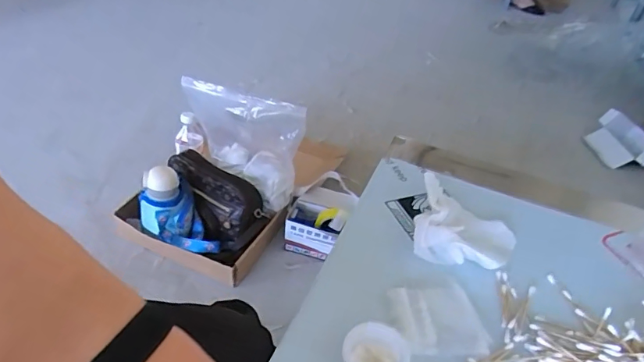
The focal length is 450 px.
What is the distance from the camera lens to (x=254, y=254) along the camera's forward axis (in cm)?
100.9

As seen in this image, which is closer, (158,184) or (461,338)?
(461,338)

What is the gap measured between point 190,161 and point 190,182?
4.8cm

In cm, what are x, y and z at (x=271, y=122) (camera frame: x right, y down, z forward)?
(-10.8, -12.6, 95.8)

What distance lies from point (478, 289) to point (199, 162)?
751 mm

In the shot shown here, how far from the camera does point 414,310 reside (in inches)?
16.73

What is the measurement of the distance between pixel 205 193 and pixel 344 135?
712 millimetres

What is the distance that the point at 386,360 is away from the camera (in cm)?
36.5

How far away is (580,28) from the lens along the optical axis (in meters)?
2.225

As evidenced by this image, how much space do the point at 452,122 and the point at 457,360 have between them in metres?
1.728

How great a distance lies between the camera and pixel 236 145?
1091 millimetres

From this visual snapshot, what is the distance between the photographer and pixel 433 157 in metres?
0.640

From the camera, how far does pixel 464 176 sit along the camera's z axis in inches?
24.58

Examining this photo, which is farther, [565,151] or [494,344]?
[565,151]

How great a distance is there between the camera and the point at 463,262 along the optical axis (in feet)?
1.559

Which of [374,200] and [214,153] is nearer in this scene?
[374,200]

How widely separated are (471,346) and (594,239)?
0.837 ft

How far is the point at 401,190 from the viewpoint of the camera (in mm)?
575

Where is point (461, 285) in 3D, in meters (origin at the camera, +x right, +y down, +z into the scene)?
(0.142, 0.107, 0.451)

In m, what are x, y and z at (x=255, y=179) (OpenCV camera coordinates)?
(-0.152, -0.004, 1.029)

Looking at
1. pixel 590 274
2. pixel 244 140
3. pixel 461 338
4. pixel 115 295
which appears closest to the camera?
pixel 115 295

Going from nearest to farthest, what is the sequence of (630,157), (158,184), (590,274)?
(590,274), (158,184), (630,157)

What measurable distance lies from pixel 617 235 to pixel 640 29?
2.152 meters
